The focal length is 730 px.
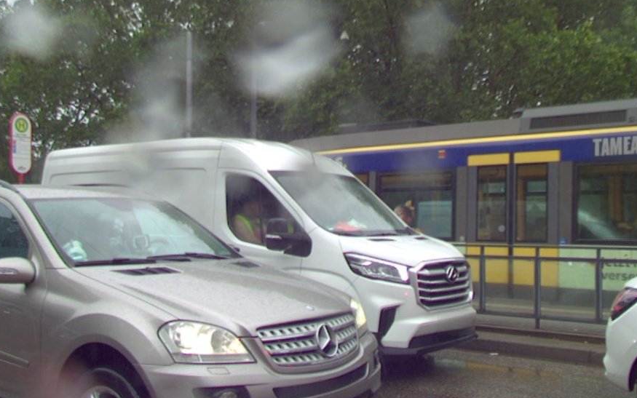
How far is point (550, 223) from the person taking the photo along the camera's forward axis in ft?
38.5

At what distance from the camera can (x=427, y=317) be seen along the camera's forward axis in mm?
6639

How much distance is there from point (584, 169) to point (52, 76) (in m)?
39.0

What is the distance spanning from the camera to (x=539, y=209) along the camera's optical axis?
38.9 feet

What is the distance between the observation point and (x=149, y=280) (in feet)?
12.9

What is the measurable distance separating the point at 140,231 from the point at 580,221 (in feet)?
25.9

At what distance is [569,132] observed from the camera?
11.7 meters

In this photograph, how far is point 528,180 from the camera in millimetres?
11869

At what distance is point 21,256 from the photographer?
13.7 ft

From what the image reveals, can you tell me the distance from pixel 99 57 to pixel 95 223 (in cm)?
4310

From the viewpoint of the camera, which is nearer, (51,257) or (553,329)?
(51,257)

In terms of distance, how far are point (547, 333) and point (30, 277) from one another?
20.8ft

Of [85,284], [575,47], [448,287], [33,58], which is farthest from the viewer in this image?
[33,58]

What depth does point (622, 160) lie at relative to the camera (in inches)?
440

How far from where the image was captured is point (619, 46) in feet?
106

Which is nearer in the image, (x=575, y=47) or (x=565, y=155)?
(x=565, y=155)

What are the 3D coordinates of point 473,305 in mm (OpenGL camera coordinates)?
(1509, -1014, -7269)

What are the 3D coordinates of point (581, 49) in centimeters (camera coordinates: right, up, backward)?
(1080, 599, -3106)

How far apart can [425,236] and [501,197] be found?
15.8 feet

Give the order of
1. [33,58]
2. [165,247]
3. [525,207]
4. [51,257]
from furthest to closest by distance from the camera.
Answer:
[33,58]
[525,207]
[165,247]
[51,257]

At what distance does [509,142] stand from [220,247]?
25.9 ft

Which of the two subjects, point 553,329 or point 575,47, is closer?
point 553,329

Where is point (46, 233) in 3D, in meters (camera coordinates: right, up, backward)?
(-1.69, -0.21, -4.41)
